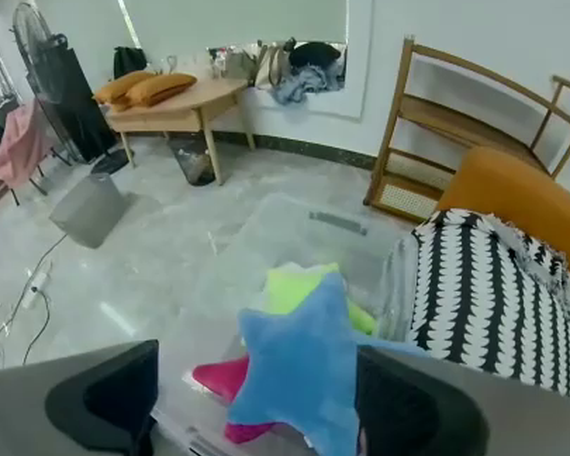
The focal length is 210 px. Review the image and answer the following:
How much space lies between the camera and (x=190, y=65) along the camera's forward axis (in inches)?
47.32

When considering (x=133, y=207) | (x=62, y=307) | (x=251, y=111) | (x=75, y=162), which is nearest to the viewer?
(x=62, y=307)

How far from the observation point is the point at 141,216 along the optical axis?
3.261 feet

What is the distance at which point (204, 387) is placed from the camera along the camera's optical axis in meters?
0.436

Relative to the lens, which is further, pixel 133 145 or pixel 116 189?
pixel 133 145

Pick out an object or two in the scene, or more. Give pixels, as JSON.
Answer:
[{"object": "blue star", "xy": [303, 362]}, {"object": "orange pillow", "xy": [527, 201]}, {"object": "wooden rack", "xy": [486, 116]}]

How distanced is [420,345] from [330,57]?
3.962ft

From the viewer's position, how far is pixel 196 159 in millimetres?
1074

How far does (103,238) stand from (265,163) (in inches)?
40.04

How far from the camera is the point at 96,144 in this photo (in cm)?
140.5

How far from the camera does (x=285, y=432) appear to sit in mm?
399

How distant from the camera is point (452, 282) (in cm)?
35.7

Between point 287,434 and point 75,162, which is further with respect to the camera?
point 75,162

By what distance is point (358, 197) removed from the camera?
3.469 feet

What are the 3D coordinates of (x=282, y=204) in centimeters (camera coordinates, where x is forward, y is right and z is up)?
(62.8, -0.8, 6.9)

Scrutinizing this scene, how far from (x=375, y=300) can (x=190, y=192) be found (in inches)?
40.75

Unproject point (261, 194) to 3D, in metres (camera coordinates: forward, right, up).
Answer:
(1.079, -0.121, 0.171)

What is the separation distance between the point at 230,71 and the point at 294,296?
128.7 cm
